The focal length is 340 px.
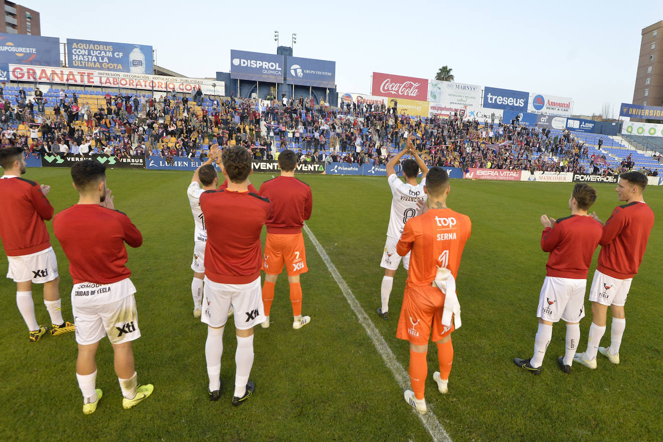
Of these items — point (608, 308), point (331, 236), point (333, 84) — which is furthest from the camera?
point (333, 84)

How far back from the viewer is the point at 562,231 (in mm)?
3693

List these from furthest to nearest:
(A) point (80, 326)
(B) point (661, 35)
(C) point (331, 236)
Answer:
(B) point (661, 35), (C) point (331, 236), (A) point (80, 326)

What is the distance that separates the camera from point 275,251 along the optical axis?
4.57 meters

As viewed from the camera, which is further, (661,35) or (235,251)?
(661,35)

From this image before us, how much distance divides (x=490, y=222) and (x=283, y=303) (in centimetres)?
971

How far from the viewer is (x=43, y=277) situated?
425 cm

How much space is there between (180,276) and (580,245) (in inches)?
250

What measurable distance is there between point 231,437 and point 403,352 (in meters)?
2.27

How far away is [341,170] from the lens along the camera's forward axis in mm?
29976

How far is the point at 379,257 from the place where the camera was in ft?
27.1

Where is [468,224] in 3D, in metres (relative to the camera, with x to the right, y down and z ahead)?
(1.29, 0.03, 3.26)

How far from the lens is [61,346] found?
4.26 m

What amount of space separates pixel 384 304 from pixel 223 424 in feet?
9.26

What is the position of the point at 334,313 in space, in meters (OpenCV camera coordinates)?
(0.05, 1.44, 5.37)

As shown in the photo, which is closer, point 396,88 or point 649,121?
point 396,88

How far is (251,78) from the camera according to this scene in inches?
1529

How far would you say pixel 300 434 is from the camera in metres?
3.08

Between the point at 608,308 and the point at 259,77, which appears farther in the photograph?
the point at 259,77

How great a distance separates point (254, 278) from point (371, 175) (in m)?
28.3

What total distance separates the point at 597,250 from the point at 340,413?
31.1 ft

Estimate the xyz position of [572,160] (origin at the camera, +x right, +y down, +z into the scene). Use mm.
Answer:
(28115, -7080, 40348)

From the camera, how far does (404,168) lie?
197 inches
